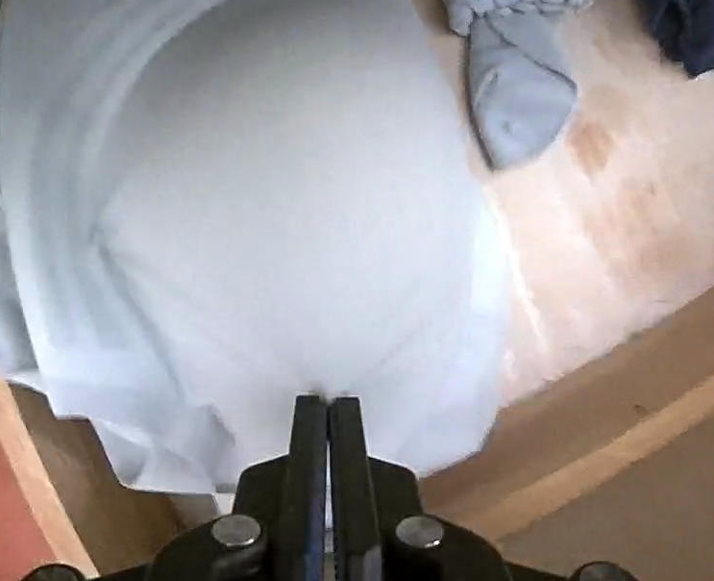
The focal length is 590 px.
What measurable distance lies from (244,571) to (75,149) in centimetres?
8.5

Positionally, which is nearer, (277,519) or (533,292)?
(277,519)

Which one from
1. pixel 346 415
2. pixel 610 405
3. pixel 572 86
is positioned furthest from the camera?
pixel 572 86

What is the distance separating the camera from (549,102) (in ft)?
0.53

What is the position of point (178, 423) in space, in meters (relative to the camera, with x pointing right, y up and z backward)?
(-0.036, -0.027, -0.114)

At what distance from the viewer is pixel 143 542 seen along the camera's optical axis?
0.408 ft

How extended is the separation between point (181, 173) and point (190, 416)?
0.05 metres

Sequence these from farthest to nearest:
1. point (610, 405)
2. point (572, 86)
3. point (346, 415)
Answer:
point (572, 86) > point (610, 405) > point (346, 415)

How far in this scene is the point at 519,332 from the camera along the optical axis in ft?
0.54

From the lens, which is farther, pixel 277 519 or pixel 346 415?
pixel 346 415

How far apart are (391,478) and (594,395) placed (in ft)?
0.27

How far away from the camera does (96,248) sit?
0.11 meters

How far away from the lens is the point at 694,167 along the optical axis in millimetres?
166

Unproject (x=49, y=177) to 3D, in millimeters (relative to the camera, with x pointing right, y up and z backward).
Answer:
(-60, 22, -103)

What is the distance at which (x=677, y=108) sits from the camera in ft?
0.55

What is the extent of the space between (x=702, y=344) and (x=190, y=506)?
5.67 inches

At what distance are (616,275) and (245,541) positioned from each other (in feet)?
0.45

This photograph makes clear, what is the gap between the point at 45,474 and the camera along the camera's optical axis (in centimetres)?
10.1

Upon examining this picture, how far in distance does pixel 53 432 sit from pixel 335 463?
0.207 feet

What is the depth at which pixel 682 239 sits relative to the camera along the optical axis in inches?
6.51

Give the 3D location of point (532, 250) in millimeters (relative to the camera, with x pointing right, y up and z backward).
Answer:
(50, 11, -164)

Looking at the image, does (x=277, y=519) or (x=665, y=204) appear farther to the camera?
(x=665, y=204)

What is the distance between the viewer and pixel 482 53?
159 millimetres
